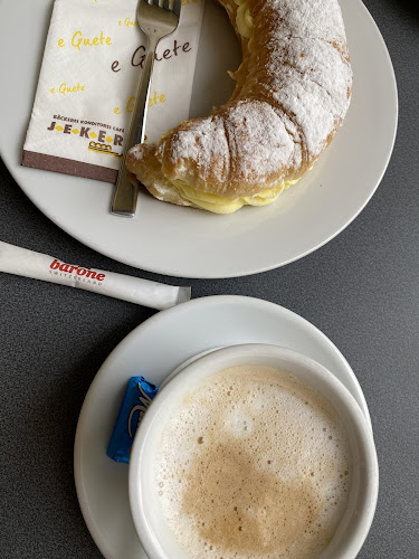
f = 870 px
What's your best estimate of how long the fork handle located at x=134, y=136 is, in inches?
I make the fork handle located at x=134, y=136 about 3.7 inches.
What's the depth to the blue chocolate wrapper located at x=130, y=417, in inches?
It's roughly 17.1 inches from the lens.
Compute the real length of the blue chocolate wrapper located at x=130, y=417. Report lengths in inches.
Roughly 1.7 inches at its longest.
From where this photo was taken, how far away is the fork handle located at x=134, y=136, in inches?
That's 18.0 inches.
